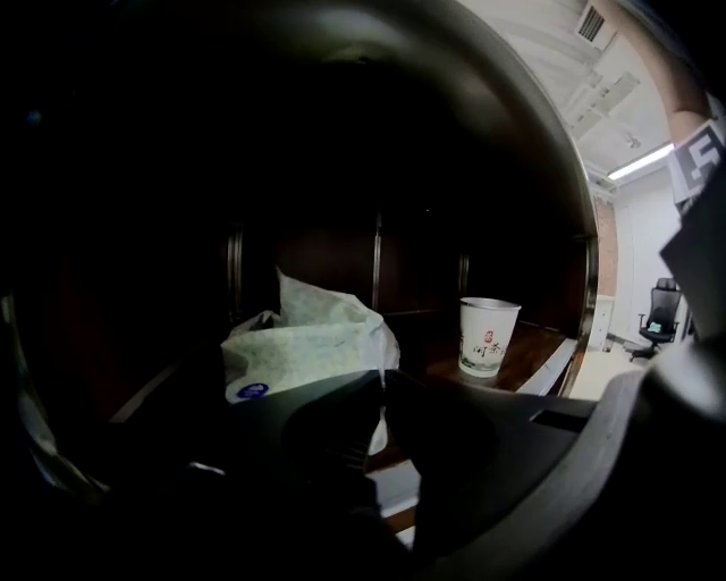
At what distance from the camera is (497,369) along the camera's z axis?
0.528 feet

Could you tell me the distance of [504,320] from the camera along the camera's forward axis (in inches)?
5.74

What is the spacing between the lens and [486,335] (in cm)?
15.3

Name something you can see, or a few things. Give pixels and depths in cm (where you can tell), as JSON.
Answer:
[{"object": "paper cup", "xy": [488, 337], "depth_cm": 15.3}, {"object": "pale green-and-white packet", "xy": [307, 346]}]
